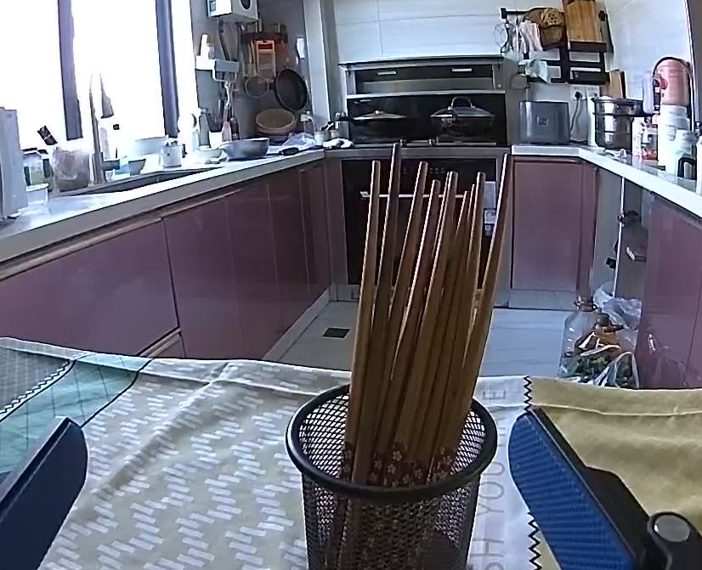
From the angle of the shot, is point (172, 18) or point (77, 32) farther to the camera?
point (172, 18)

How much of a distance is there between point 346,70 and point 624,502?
117.79 inches

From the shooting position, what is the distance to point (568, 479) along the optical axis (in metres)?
0.091

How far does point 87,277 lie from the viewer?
995 millimetres

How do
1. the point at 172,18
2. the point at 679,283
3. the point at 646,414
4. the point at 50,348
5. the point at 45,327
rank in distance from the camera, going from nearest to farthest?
the point at 646,414 → the point at 50,348 → the point at 45,327 → the point at 679,283 → the point at 172,18

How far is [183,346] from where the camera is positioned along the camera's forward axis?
4.562 ft

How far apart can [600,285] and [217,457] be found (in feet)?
6.322

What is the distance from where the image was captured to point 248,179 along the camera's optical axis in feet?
5.704

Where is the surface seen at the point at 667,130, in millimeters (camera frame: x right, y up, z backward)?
(1109, 520, -1511)

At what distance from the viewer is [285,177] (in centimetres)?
211.4

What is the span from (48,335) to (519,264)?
2116 mm

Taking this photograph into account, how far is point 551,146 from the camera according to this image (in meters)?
2.294

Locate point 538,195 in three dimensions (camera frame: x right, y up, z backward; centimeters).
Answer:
(88.4, 41.0, -231.7)

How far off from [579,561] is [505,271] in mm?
2503

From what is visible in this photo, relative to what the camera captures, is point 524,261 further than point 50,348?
Yes

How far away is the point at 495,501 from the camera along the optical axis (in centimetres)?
29.5

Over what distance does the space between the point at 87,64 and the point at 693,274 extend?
7.132 ft

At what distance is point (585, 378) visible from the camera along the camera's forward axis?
4.266ft

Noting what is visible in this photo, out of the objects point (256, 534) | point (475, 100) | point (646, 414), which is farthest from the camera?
point (475, 100)

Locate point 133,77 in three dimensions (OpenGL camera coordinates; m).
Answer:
(-0.991, 0.966, -2.130)

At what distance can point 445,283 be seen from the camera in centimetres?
25.6

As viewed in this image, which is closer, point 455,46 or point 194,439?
point 194,439

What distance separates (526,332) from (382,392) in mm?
2147
